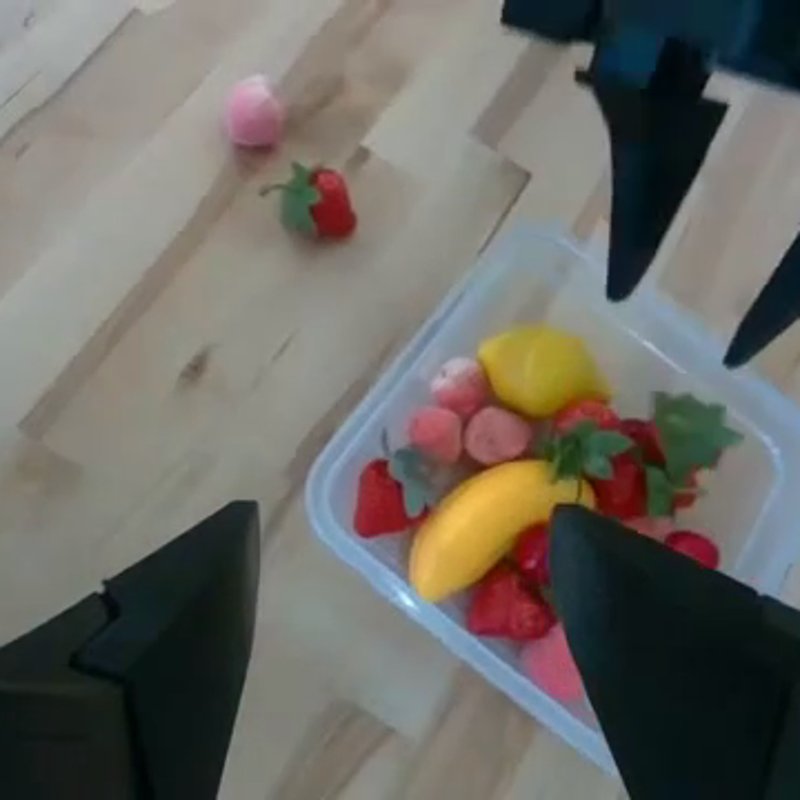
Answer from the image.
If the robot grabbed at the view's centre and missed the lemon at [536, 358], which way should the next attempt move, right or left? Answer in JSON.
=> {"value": "right"}
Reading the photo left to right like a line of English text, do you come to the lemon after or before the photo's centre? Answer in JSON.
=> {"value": "after"}
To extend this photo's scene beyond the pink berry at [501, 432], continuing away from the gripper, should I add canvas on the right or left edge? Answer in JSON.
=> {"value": "right"}
